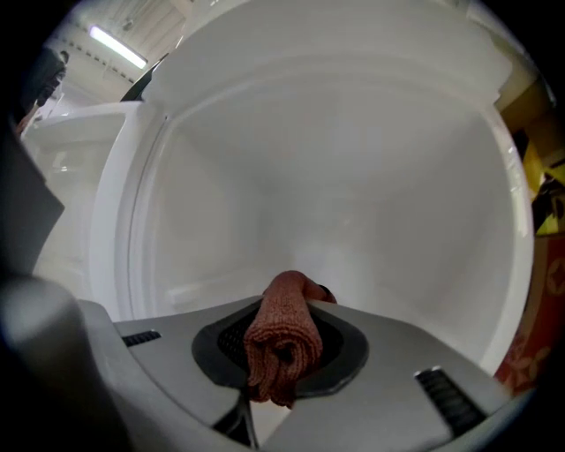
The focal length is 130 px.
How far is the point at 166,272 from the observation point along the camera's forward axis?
3.57 inches

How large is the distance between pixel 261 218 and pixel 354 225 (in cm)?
14.7

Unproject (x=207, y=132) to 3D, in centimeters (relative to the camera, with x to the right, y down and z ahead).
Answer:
(-6.3, -7.6, 8.7)

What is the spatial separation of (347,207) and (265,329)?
0.19 meters

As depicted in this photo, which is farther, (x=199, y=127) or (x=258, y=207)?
(x=258, y=207)

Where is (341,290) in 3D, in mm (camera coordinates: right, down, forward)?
(87, 99, 180)

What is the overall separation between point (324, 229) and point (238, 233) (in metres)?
0.13

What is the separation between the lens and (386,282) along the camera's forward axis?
0.479ft

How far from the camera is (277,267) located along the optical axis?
0.21 m

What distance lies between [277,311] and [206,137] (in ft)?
0.45

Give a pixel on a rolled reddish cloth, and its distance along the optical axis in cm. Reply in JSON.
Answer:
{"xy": [280, 341], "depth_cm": 4.9}

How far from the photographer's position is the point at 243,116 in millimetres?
77

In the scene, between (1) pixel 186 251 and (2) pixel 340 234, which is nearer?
(1) pixel 186 251

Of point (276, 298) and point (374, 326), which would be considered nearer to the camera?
point (374, 326)

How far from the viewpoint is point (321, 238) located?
197mm

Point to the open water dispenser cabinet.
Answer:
[353,176]

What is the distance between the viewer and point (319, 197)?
0.19 m

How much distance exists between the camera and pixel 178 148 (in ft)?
0.29

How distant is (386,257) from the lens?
0.16 m
